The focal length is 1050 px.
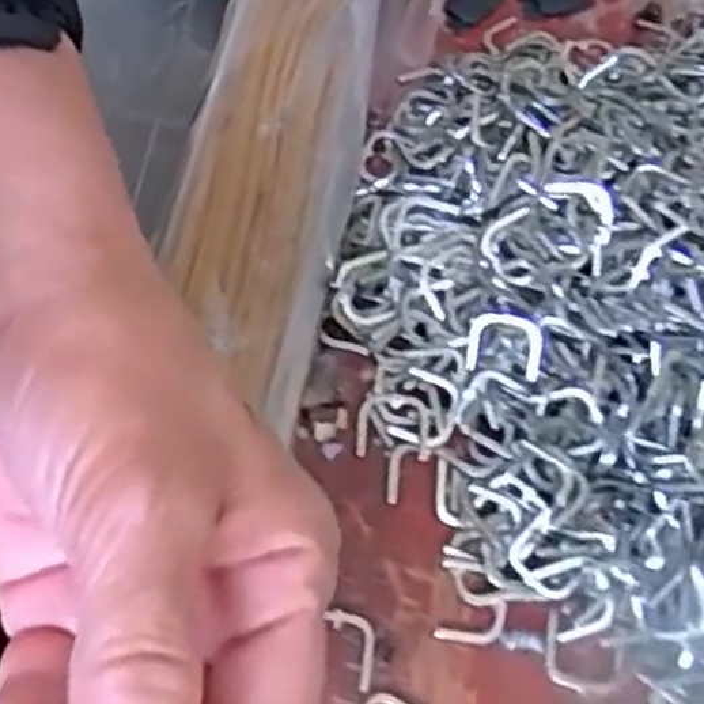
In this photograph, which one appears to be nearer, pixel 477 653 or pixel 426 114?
pixel 477 653

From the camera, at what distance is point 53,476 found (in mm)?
177

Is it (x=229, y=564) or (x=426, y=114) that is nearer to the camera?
(x=229, y=564)

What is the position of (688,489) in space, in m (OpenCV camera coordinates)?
(0.079, 0.031, 0.253)

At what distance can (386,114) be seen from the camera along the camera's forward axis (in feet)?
1.044

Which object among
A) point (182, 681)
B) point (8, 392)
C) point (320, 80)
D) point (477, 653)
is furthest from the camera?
point (320, 80)

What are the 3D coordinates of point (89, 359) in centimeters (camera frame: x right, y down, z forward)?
(-4.5, 0.1, 18.0)

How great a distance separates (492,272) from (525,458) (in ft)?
0.158

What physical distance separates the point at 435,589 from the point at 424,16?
18.4 cm

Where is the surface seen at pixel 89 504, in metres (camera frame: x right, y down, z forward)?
(-0.042, 0.024, 0.172)

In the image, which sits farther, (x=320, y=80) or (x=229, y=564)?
(x=320, y=80)

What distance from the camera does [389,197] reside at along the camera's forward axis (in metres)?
0.289

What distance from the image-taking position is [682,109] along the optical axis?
0.933 feet

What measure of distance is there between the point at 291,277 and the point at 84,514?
0.395 ft

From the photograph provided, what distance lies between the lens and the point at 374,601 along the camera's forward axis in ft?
0.863

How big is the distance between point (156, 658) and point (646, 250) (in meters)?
0.156

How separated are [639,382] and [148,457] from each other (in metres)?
0.137

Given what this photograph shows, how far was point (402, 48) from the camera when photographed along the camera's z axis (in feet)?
1.087

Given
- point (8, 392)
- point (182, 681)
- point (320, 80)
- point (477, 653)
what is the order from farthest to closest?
point (320, 80)
point (477, 653)
point (8, 392)
point (182, 681)

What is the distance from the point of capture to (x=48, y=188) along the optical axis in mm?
203

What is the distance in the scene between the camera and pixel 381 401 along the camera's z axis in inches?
11.02

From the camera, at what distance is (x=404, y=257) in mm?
283

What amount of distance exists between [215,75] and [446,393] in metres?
0.115
